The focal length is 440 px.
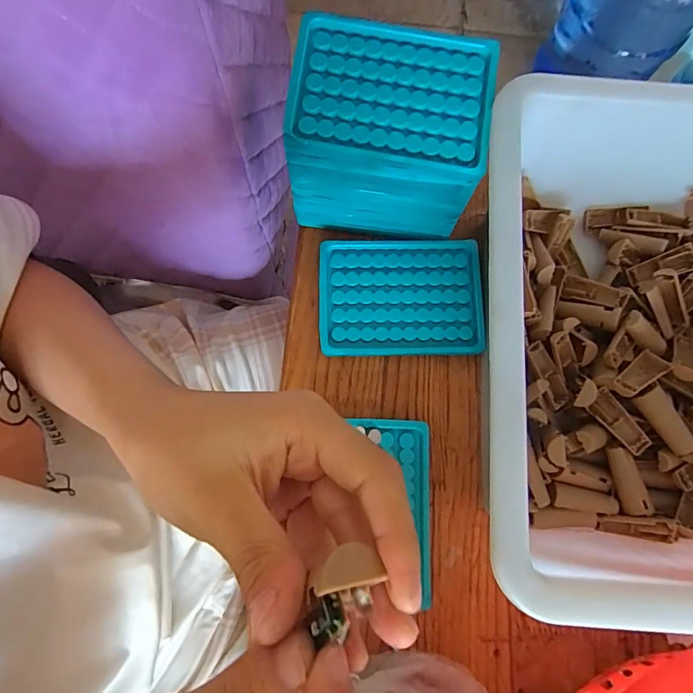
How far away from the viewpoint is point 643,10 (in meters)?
0.738

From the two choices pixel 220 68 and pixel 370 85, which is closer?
pixel 220 68

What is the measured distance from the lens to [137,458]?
0.158m

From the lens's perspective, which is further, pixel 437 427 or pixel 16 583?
pixel 437 427

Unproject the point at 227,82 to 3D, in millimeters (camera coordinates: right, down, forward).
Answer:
(-74, -164, 276)

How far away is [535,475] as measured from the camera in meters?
0.308

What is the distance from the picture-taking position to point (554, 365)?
329mm

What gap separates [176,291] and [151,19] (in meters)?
0.299

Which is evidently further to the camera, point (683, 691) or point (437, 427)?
point (437, 427)

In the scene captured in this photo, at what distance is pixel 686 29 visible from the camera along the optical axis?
750mm

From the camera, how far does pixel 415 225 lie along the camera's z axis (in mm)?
364

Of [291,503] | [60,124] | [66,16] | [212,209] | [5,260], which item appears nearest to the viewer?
[291,503]

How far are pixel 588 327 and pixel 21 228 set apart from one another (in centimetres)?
39.8

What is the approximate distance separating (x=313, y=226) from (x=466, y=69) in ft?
0.534

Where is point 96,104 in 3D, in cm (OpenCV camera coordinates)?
(-14.8, -14.4, 26.4)

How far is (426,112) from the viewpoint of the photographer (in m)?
0.290

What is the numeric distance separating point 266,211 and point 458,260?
183mm

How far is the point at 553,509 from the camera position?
317 mm

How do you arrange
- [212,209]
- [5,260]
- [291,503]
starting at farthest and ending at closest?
1. [212,209]
2. [5,260]
3. [291,503]

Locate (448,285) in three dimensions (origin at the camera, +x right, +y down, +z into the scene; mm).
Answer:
(85, -51, 370)

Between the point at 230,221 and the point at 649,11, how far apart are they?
2.723 feet

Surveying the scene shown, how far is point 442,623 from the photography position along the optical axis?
33.1 cm

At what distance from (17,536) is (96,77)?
0.808 ft
